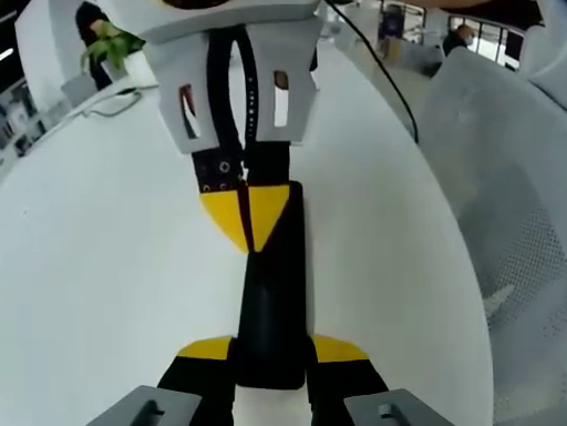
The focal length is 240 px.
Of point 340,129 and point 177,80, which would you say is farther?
point 340,129

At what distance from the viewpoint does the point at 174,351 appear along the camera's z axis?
0.381 ft

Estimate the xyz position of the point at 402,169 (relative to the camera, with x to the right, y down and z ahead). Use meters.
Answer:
(0.127, -0.047, 0.225)

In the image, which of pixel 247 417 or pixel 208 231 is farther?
pixel 208 231

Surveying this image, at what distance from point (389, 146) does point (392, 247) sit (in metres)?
0.14

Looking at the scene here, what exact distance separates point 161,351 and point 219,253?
82 millimetres

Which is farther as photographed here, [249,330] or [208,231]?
[208,231]

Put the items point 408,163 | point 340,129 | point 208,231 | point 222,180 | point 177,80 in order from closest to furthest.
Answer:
point 177,80
point 222,180
point 208,231
point 408,163
point 340,129

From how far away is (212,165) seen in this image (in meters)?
0.11

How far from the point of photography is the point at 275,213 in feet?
0.42

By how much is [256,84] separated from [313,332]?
5.42 inches

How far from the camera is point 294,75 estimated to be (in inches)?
3.78

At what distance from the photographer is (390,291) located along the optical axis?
0.14 m

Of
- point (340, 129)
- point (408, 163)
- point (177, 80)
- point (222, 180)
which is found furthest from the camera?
point (340, 129)

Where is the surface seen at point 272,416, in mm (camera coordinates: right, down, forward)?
(-4, 110, 92)

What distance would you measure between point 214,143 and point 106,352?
159mm

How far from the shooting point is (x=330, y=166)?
227 millimetres

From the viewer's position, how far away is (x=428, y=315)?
12.5 cm

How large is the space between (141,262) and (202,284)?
0.194ft

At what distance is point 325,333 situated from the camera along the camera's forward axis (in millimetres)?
125

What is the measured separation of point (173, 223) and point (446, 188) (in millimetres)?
281

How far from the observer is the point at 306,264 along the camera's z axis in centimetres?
15.7

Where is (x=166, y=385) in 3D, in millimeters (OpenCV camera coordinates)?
(-40, 59, 57)
